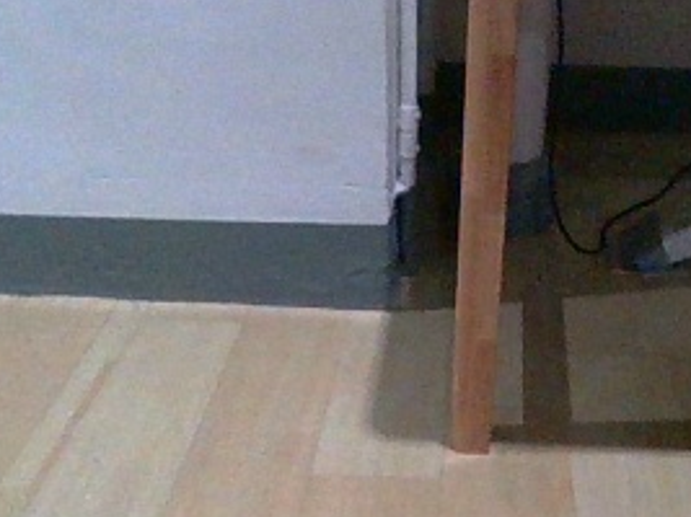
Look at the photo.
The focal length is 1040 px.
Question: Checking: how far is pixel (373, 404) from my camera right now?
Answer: 106.3 centimetres

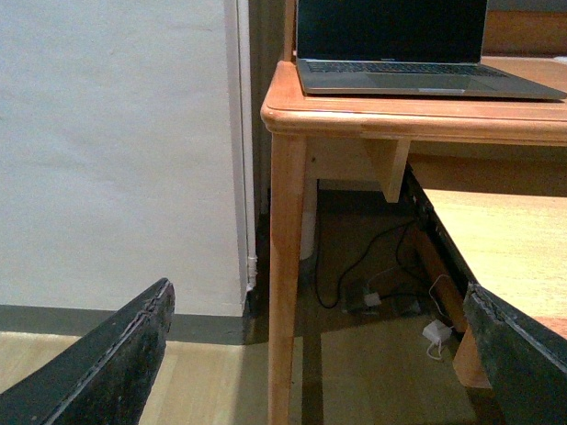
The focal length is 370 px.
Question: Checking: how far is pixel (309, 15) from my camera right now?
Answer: 56.0 centimetres

